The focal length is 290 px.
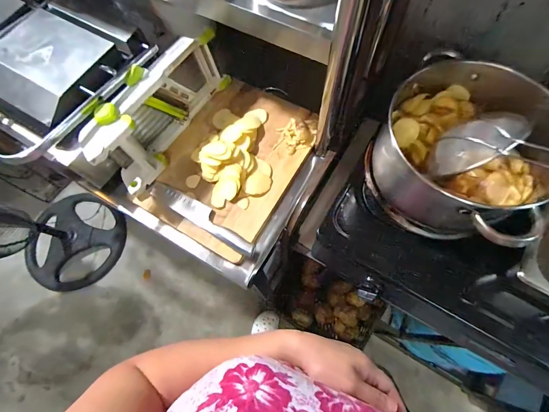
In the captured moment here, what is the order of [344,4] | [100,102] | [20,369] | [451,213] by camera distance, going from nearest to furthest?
[344,4] < [451,213] < [100,102] < [20,369]

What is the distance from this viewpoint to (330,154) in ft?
2.064

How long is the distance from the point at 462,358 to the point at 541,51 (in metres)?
0.911

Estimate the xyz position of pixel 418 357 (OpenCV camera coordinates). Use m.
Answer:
(0.559, 0.591, 1.136)

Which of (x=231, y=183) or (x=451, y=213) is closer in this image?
(x=451, y=213)

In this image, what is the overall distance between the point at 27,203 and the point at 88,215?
0.275 metres

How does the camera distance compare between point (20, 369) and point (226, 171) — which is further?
point (20, 369)

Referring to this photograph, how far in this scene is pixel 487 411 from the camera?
1.099 meters

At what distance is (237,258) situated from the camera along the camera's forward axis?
58.0 cm

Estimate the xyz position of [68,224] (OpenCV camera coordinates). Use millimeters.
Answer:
(-963, 87, 1367)

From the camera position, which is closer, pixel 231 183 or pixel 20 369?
pixel 231 183

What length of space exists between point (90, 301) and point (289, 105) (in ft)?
4.219

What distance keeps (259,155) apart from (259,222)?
156 millimetres

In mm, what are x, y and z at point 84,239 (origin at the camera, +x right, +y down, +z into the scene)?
(-908, 159, 1395)

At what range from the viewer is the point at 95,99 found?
1.766 feet

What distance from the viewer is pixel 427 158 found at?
47.8 centimetres

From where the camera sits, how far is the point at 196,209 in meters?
0.622

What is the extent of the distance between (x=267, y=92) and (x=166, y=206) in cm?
36.5

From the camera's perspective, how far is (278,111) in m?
0.704

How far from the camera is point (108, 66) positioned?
0.568 meters

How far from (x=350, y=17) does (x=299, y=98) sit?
1.060ft

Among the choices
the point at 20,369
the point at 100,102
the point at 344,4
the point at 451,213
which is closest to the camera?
the point at 344,4

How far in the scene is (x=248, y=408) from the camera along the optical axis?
0.240 meters
